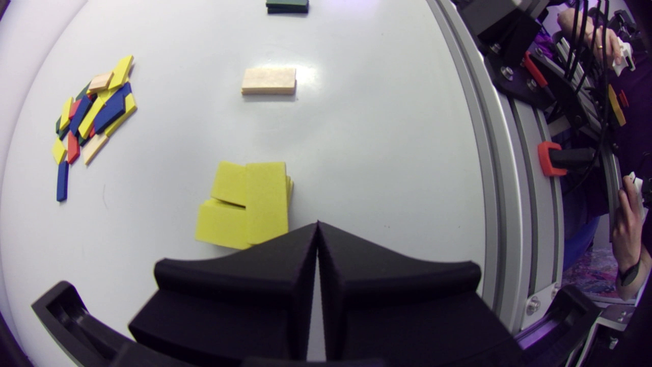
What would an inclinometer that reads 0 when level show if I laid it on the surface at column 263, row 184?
about 6 deg
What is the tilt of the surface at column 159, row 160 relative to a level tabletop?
about 0 deg
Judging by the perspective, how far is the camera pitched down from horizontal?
about 76 deg
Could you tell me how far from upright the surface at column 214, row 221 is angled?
about 87 deg
